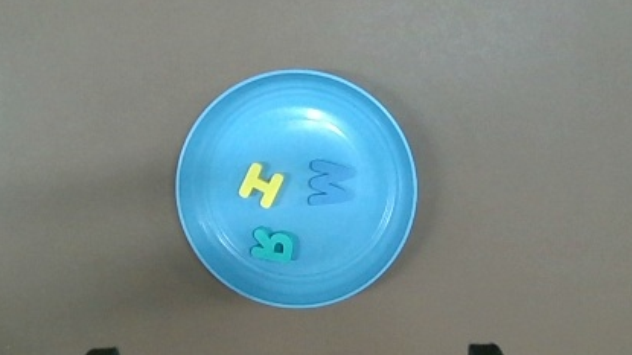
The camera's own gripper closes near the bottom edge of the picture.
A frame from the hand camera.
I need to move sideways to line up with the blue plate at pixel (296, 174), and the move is 19 mm to the left.
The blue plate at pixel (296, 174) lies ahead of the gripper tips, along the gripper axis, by 336 mm.
